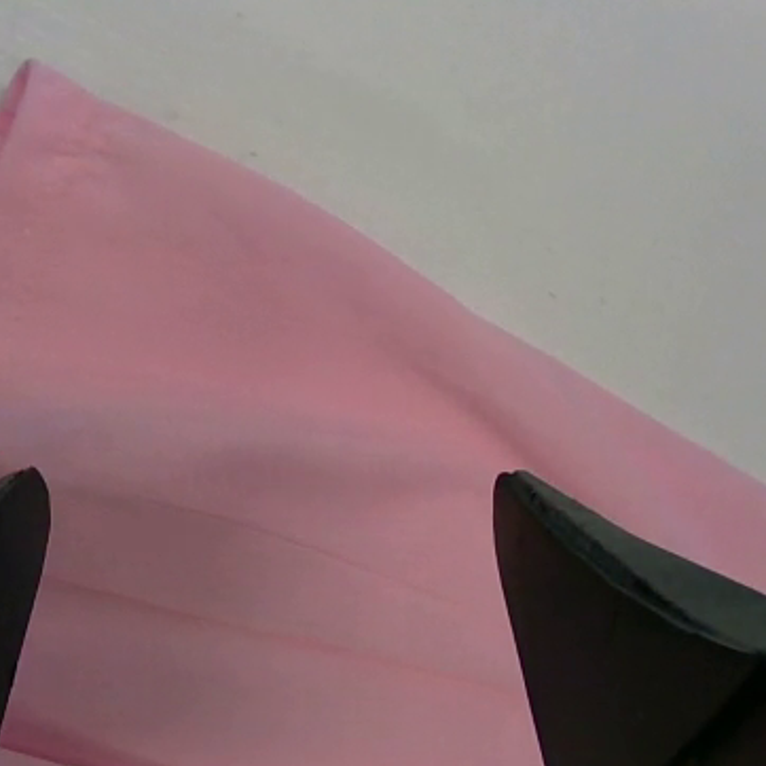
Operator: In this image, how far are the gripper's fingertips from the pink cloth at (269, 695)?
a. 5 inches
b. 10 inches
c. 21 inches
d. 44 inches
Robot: a
